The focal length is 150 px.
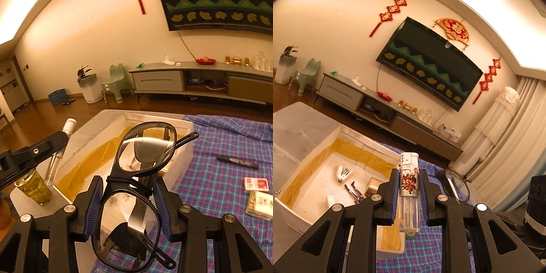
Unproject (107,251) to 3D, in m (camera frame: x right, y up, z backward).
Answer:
(-0.020, -0.082, -0.085)

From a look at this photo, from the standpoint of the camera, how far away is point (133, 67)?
201.0 cm

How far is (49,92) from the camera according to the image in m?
3.542

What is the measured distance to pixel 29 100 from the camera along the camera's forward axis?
14.491 feet

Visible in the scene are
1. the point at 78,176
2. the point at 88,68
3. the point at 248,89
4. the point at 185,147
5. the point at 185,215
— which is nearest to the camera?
the point at 185,215

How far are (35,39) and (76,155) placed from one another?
401.6 centimetres

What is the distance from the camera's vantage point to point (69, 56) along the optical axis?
2.444 m

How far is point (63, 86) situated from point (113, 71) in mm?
1677

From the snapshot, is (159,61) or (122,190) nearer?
(122,190)

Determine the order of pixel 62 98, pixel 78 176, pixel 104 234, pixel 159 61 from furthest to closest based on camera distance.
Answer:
1. pixel 62 98
2. pixel 159 61
3. pixel 78 176
4. pixel 104 234

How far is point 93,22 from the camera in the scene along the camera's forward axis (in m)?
1.796

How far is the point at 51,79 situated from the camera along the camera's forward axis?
3.147m

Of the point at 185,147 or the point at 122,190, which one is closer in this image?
the point at 122,190

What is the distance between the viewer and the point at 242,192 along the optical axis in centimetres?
28.7

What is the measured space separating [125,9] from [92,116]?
5.152 ft

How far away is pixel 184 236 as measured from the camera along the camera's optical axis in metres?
0.062

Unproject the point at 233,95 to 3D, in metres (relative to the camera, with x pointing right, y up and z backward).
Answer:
(0.959, 0.402, -1.236)

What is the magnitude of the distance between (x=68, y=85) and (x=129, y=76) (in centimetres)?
162.6

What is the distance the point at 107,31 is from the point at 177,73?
1.261 meters

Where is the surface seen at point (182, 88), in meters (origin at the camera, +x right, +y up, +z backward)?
(0.504, 0.511, -1.537)

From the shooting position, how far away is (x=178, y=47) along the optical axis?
1538 mm

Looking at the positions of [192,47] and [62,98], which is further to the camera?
[62,98]

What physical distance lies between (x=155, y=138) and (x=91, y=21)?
2.530 metres
